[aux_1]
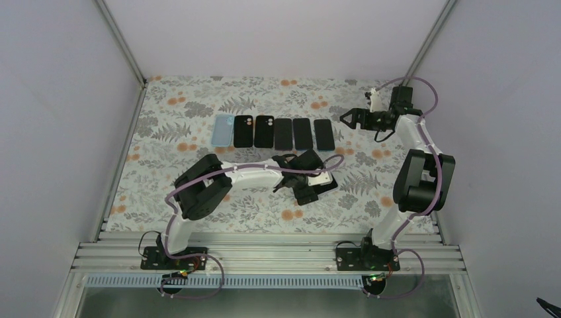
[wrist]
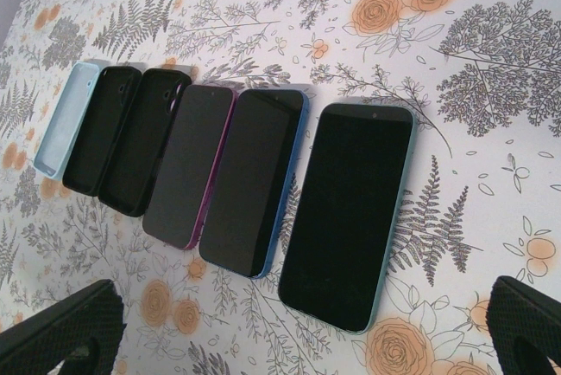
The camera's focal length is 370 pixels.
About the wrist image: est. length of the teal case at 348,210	15 cm
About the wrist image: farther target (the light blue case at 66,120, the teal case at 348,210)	The light blue case
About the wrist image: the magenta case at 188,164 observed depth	33 cm
